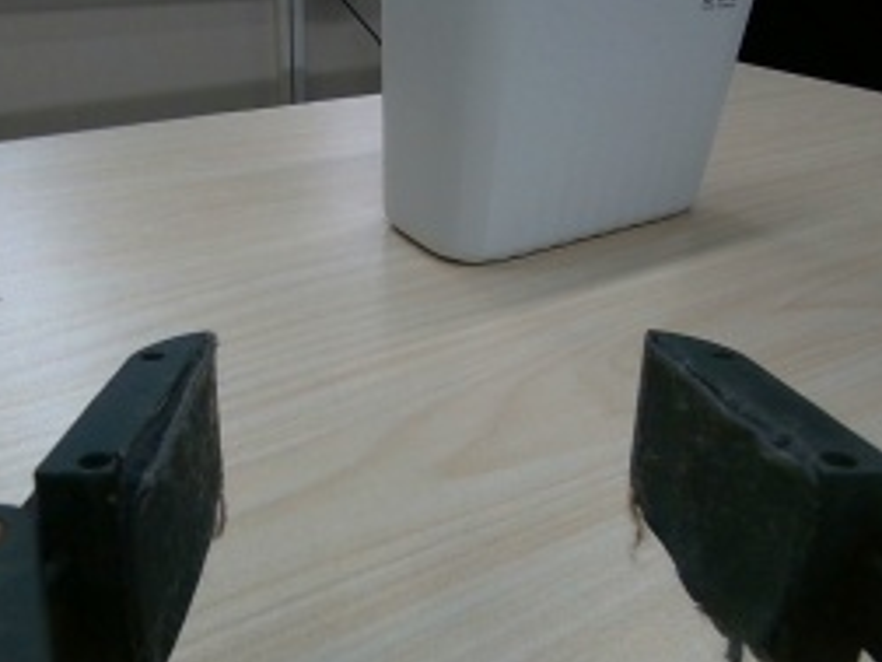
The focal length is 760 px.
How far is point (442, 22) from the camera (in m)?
0.258
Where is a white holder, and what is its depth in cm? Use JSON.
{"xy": [568, 85], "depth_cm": 27.2}
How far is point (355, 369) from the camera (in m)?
0.236
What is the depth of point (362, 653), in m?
0.149
